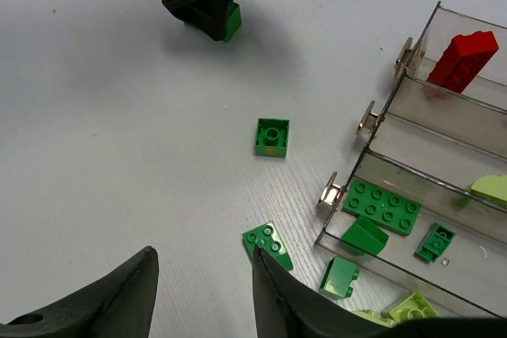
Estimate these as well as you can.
Is the red lego @ [469, 53] located up or down from the square dark green lego @ [271, 131], as seen in the picture?
a: down
b: up
b
In this wrist-camera shot, is the red lego @ [469, 53] to the right or the left of the square dark green lego @ [271, 131]?
a: right
b: left
a
width of the square dark green lego @ [271, 131] more than 20 mm?
a: No
b: Yes
b
